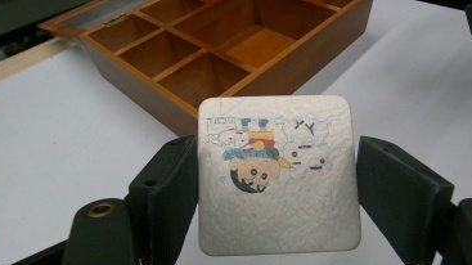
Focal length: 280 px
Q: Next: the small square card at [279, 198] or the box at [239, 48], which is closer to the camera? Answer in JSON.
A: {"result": "small square card"}
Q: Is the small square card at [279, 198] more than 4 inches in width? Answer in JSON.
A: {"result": false}
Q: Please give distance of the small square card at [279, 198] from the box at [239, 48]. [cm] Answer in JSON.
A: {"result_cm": 28.5}
